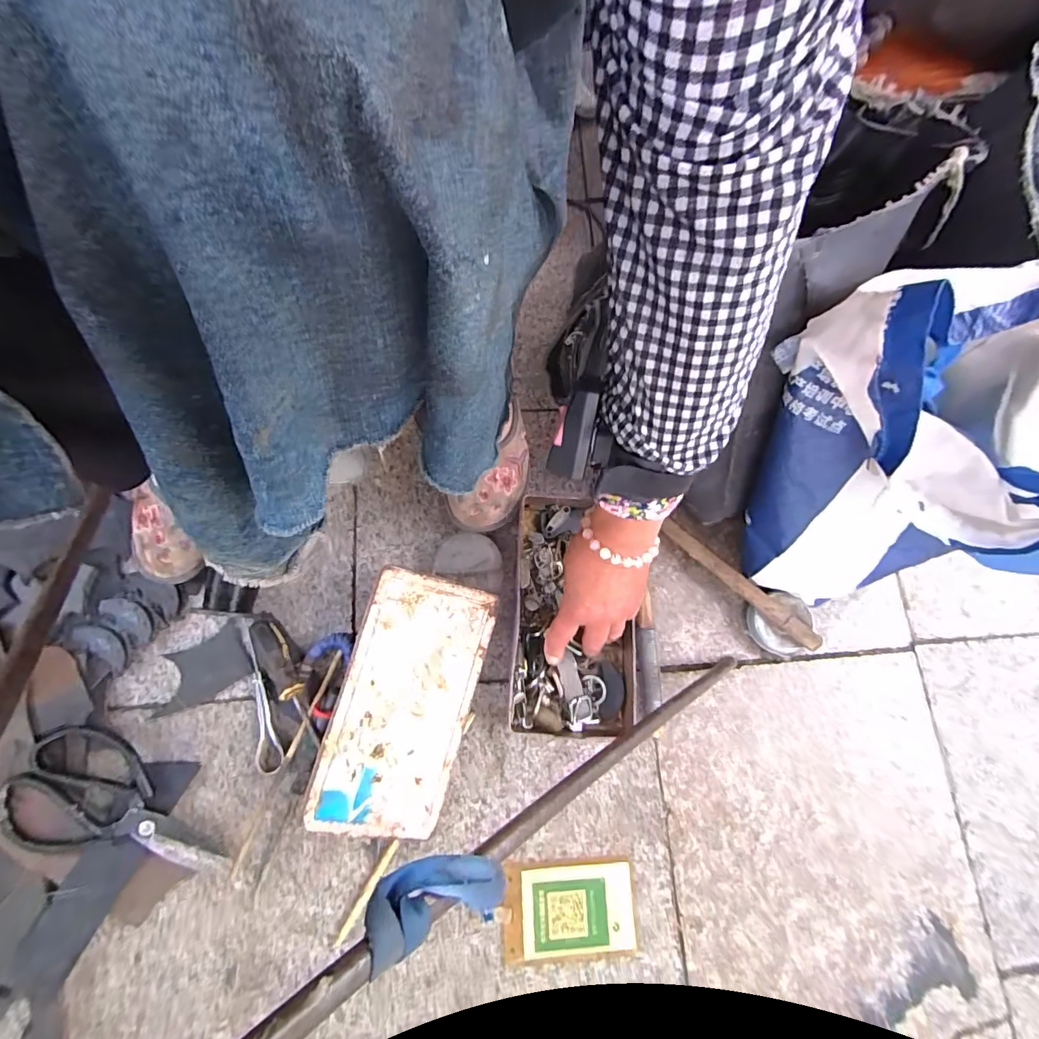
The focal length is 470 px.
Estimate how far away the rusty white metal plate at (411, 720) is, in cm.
42.9
